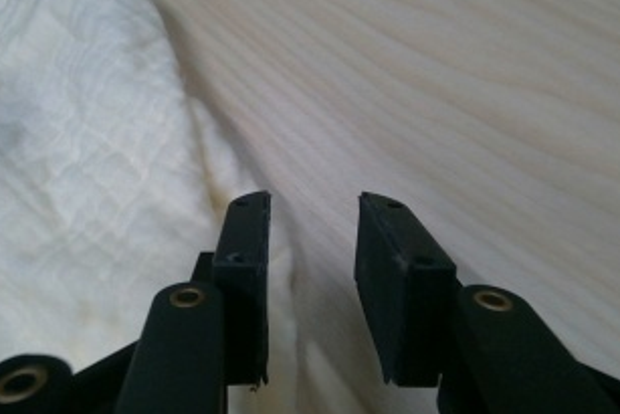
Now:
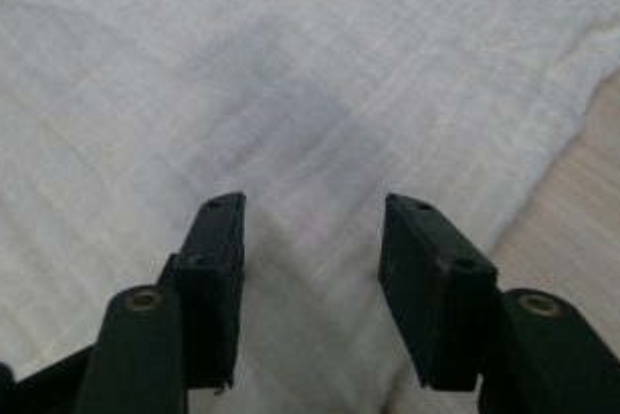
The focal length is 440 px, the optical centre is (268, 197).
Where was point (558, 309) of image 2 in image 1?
on the gripper
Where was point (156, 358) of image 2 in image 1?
on the gripper
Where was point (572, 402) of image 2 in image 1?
on the gripper
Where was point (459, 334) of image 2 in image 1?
on the gripper
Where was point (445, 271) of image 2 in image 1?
on the gripper
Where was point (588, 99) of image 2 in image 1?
out of view
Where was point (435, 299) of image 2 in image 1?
on the gripper
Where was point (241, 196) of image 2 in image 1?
on the gripper
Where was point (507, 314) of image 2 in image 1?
on the gripper
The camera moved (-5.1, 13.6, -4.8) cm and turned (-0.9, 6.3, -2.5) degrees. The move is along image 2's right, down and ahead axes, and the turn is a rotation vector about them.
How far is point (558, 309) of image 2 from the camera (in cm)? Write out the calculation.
In image 1: it moves with the camera, so can't triangulate
Estimated depth ≈ 6.4 cm
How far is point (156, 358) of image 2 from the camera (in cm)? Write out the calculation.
In image 1: it moves with the camera, so can't triangulate
Estimated depth ≈ 5.6 cm
